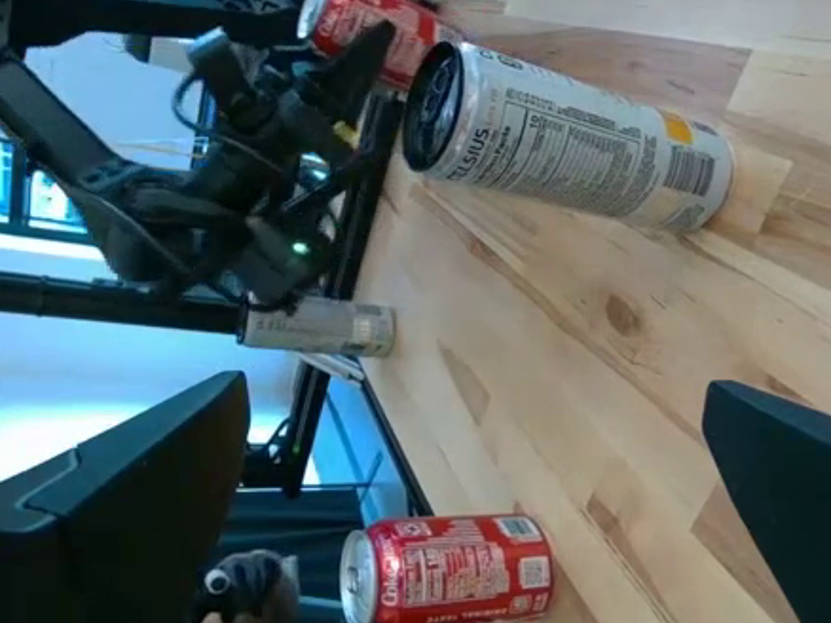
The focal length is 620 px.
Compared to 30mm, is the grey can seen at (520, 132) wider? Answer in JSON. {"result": true}
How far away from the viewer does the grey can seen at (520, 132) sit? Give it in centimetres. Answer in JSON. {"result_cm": 25.0}
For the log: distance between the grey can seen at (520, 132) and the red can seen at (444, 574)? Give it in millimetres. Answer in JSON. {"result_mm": 247}
